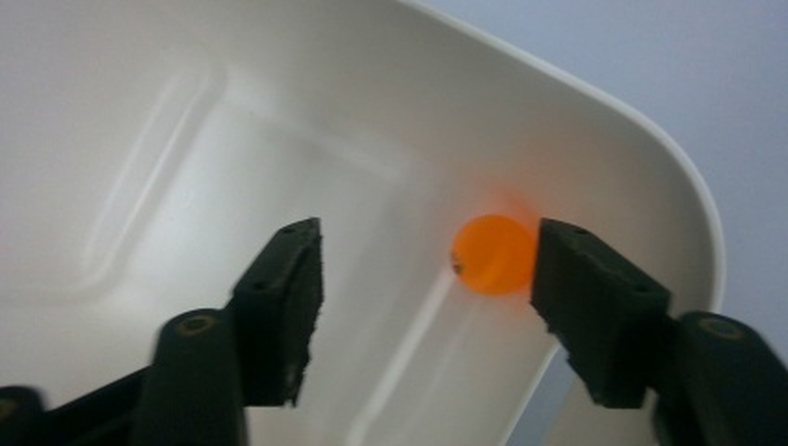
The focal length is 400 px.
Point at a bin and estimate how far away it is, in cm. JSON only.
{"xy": [231, 140], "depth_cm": 24.7}
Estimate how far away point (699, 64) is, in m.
0.224
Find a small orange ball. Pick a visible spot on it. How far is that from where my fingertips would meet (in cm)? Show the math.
Where the fingertips would meet: pixel (428, 249), depth ~ 11.4 cm
Small orange ball: pixel (493, 253), depth ~ 20.3 cm
Forward = object depth - fingertip depth = 20.3 - 11.4 = 8.9 cm
Right of the fingertips ~ 4.0 cm
Down from the fingertips ~ 0.8 cm
Total distance = sqrt(forward**2 + right**2 + down**2) = sqrt(8.9**2 + 4.0**2 + 0.8**2) = 9.8 cm
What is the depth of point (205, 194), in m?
0.249
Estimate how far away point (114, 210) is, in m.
0.248
